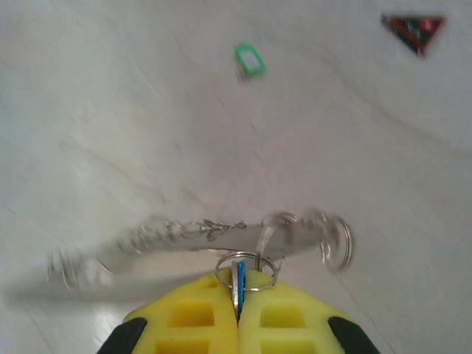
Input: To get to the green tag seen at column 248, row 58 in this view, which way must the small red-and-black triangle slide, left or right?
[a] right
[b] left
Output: b
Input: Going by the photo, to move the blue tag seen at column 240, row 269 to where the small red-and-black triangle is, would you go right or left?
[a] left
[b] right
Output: b
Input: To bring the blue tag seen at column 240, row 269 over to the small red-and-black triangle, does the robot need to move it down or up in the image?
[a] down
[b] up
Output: b
